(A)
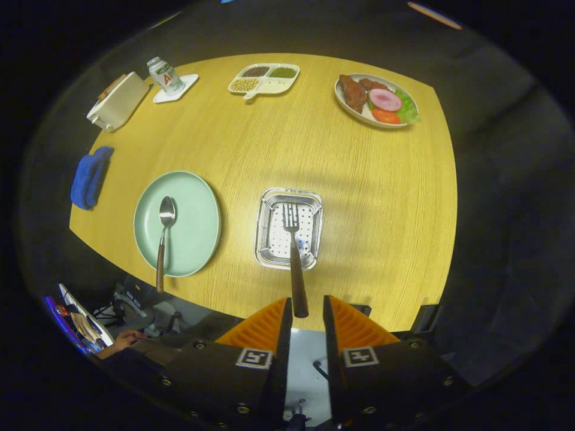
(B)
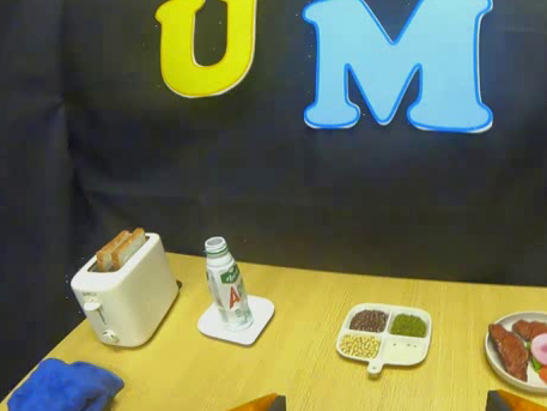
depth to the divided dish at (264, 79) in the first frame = 0.378 m.
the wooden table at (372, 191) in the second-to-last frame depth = 0.327 m.
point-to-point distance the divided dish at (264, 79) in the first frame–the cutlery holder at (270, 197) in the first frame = 0.392 m.
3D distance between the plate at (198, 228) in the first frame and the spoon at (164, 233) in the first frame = 0.076 m.
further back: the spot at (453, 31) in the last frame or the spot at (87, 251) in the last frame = The spot at (87, 251) in the last frame.
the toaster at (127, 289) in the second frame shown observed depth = 0.709 m.
